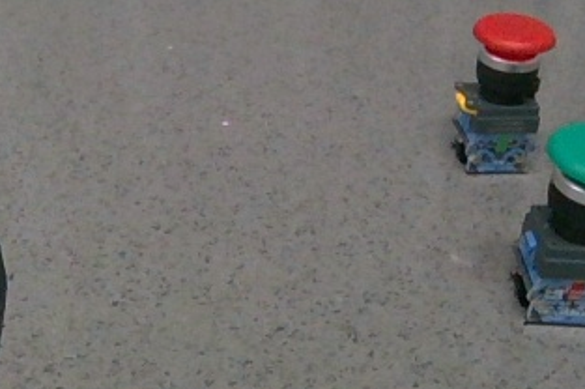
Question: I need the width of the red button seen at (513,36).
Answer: 0.036 m.

